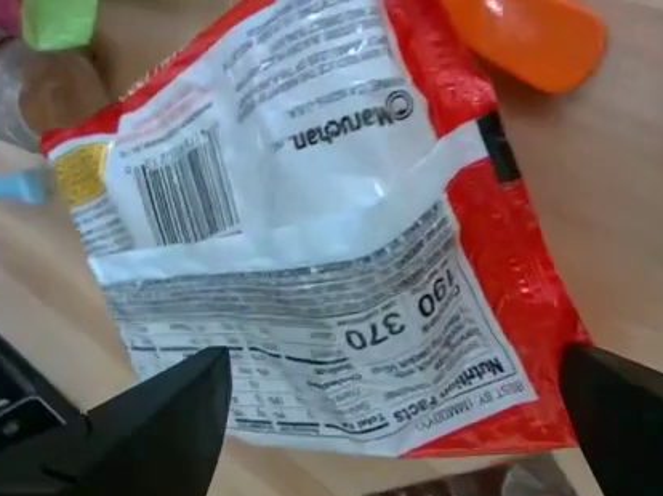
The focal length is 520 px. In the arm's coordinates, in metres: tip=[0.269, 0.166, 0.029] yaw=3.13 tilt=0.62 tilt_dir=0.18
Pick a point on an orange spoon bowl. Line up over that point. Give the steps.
Orange spoon bowl: pixel (530, 40)
Spot straight below the gripper: (409, 372)
Gap right in the picture ~ 0.004 m
Gap up in the picture ~ 0.062 m
Picture right, in the arm's axes = (cos(yaw), sin(yaw)) = (cos(3.13), sin(3.13)) = (-1.000, 0.012)
Picture up, in the arm's axes = (-sin(yaw), cos(yaw)) = (-0.012, -1.000)
Move = gap right * picture right + gap up * picture up = 0.004 * (-1.000, 0.012) + 0.062 * (-0.012, -1.000) = (-0.005, -0.062) m
New position = tip + move = (0.269, 0.166) + (-0.005, -0.062) = (0.264, 0.104) m
Length of the move = sqrt((-0.005)**2 + (-0.062)**2) = 0.062 m
Lined up before moving (within 0.02 m)? 0.062 >= 0.02, so no
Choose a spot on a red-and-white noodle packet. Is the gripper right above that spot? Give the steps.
Red-and-white noodle packet: pixel (332, 258)
Spot straight below the gripper: (409, 372)
Gap right in the picture ~ -0.014 m
Gap up in the picture ~ 0.025 m
Picture right, in the arm's axes = (cos(yaw), sin(yaw)) = (cos(3.13), sin(3.13)) = (-1.000, 0.012)
Picture up, in the arm's axes = (-sin(yaw), cos(yaw)) = (-0.012, -1.000)
Move = gap right * picture right + gap up * picture up = -0.014 * (-1.000, 0.012) + 0.025 * (-0.012, -1.000) = (0.014, -0.025) m
New position = tip + move = (0.269, 0.166) + (0.014, -0.025) = (0.283, 0.141) m
Length of the move = sqrt(0.014**2 + (-0.025)**2) = 0.029 m
Lined up (within 0.02 m)? 0.029 >= 0.02, so no
